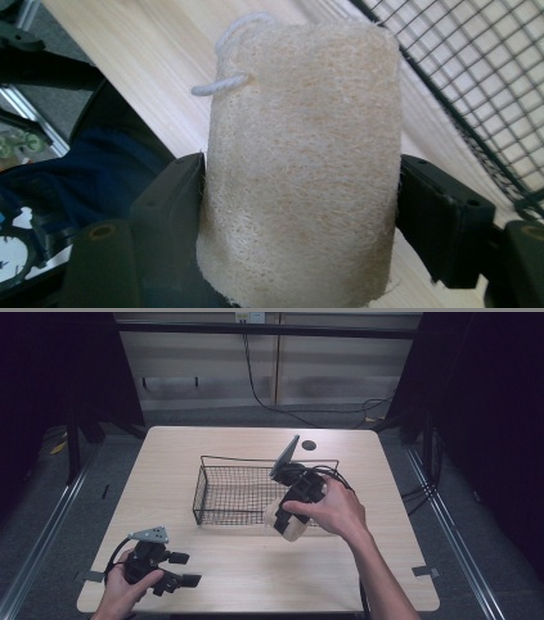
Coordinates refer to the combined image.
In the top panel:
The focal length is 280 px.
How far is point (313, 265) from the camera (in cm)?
6.3
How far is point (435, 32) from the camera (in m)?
0.201
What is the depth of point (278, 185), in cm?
6.2
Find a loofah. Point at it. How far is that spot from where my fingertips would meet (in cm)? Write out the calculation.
Where the fingertips would meet: pixel (293, 170), depth: about 11.2 cm
Loofah: pixel (302, 148), depth: about 6.0 cm
Ahead = object depth - fingertip depth = 6.0 - 11.2 = -5.2 cm
Right of the fingertips: about -0.2 cm
Down from the fingertips: about -0.8 cm
Straight-line distance = sqrt(ahead^2 + right^2 + down^2) = sqrt((-5.2)^2 + (-0.2)^2 + (-0.8)^2) = 5.3 cm
